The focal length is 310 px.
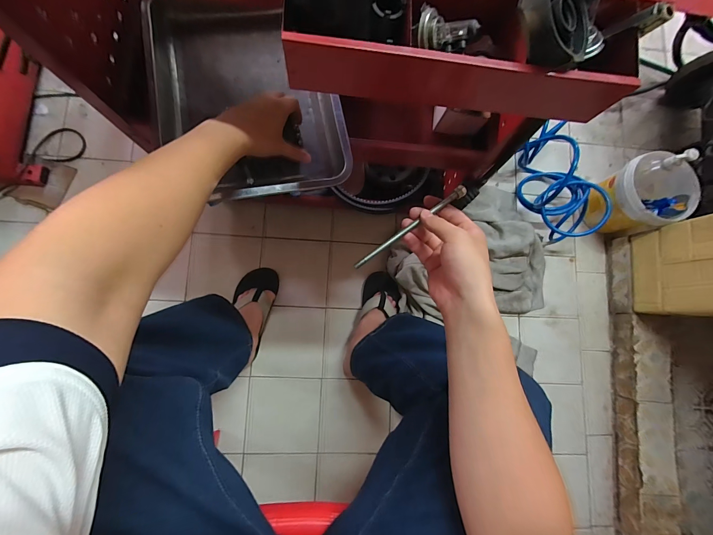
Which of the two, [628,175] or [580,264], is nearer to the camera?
[628,175]

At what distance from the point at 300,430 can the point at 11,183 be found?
1.017 m

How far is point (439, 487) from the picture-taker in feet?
1.190

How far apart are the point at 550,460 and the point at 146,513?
42.2cm

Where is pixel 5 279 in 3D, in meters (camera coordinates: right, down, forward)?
(-0.225, 0.008, 0.197)

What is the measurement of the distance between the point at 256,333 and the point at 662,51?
4.940 ft

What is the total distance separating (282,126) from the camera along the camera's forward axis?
1.495 ft

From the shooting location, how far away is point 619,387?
0.897m

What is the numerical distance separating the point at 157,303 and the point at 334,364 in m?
0.499

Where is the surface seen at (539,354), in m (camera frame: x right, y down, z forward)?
(0.550, 0.262, 0.922)

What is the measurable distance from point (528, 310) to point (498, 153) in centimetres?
56.2

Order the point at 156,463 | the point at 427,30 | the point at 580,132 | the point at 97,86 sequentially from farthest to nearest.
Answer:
the point at 580,132
the point at 97,86
the point at 156,463
the point at 427,30

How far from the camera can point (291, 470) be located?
82.9 centimetres

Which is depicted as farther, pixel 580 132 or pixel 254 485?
pixel 580 132

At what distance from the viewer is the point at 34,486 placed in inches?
5.96

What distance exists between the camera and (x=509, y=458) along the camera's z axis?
29.9cm

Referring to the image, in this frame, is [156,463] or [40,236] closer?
[40,236]

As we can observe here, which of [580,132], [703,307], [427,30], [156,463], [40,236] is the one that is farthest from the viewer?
[580,132]

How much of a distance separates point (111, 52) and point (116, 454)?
570 mm

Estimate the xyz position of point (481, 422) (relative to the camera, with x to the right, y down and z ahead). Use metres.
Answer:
(0.128, 0.158, 0.313)

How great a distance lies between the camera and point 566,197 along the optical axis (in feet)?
3.041

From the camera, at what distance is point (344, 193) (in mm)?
795

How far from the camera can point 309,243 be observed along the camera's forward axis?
3.033ft
